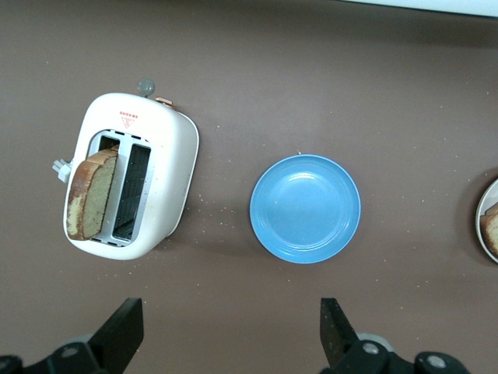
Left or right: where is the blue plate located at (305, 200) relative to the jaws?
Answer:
right
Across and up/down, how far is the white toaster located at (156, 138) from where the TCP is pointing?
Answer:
4.4in left; 4.3in up
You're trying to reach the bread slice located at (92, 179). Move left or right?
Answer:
left
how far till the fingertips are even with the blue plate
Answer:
15.4in
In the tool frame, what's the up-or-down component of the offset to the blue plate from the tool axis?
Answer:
0.4in up
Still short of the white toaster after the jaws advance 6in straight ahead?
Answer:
yes
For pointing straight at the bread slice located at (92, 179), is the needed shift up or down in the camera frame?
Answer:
up
